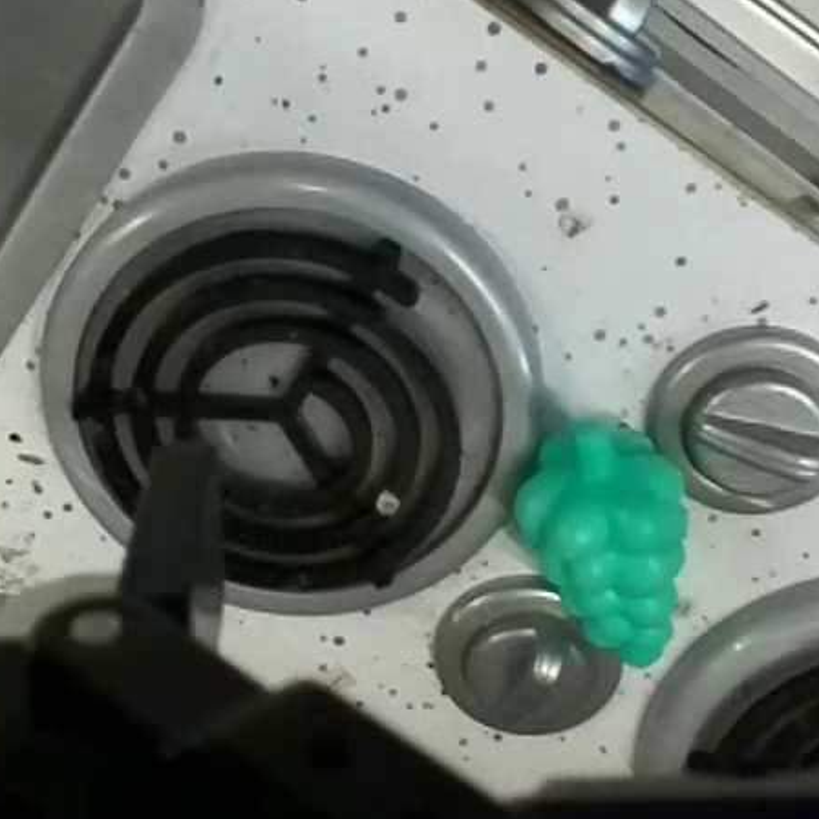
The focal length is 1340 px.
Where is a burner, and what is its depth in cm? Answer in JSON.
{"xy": [271, 304], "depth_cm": 34.5}
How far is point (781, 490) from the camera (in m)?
0.35
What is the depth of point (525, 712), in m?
0.39
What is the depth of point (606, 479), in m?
0.33
